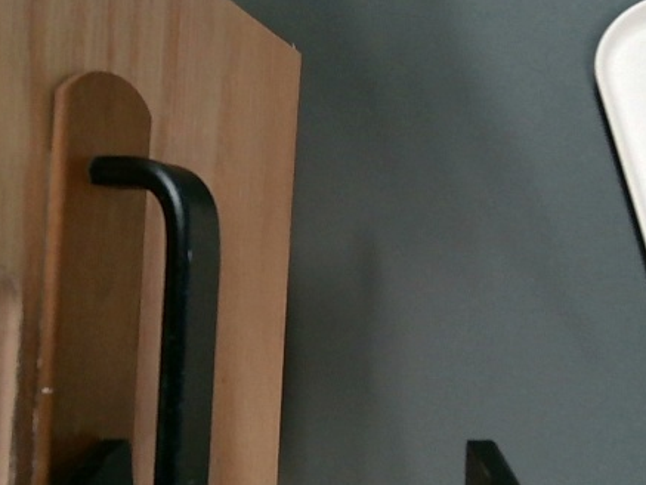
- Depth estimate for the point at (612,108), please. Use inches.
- ~13.3 inches
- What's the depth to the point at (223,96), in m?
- ~0.216 metres
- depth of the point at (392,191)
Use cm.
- ~39.5 centimetres
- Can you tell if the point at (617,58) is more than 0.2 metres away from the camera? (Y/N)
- Y
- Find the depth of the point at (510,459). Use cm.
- ~35.3 centimetres
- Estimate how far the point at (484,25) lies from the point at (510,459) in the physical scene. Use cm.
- ~27.9 centimetres
